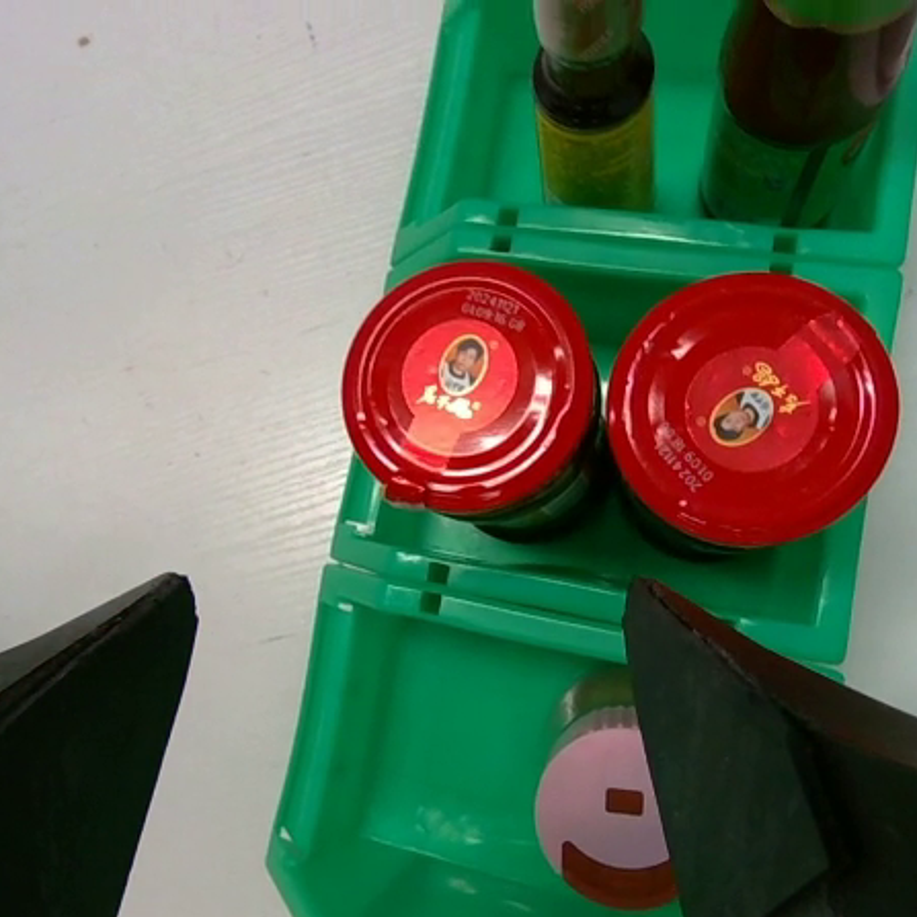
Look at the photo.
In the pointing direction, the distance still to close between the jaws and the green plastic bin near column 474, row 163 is 241 mm.
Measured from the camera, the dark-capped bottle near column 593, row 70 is 223 mm away.
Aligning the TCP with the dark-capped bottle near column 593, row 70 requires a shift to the right.
